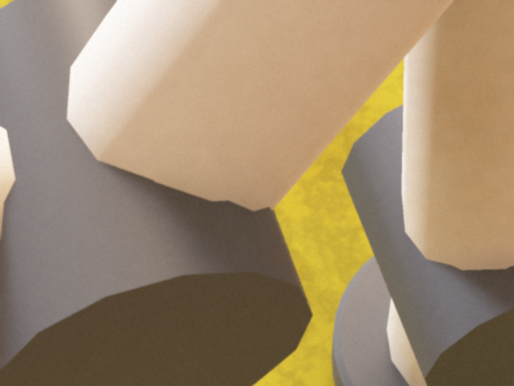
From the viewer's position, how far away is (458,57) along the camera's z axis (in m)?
0.54

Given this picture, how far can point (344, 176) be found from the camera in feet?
2.47

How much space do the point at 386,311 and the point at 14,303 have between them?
39.9cm

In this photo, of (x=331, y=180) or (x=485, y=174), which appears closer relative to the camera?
(x=485, y=174)

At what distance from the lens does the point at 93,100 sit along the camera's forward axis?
1.561ft

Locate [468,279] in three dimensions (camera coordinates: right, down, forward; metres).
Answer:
(0.094, 0.038, 0.673)

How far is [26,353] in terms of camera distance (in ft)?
1.53

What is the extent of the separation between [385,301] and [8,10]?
0.39 metres

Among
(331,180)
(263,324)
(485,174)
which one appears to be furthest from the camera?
(331,180)

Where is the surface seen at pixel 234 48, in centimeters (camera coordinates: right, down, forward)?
(-0.7, -4.3, 44.9)

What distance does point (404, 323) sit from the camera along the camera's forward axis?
71.0cm

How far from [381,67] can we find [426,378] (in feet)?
0.87

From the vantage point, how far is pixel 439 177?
62.2cm

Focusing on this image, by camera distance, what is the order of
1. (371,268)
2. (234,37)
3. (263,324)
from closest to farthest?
(234,37) < (263,324) < (371,268)

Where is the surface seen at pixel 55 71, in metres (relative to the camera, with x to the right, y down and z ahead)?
(-0.065, -0.039, 0.492)

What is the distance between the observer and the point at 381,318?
0.83 meters

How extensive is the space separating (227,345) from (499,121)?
0.14 m

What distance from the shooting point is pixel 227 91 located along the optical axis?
45.4 cm

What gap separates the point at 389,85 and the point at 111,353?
0.51m

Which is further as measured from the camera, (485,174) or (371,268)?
(371,268)

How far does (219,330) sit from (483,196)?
6.57 inches

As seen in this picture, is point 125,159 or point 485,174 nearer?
point 125,159

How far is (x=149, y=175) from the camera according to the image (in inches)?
18.53
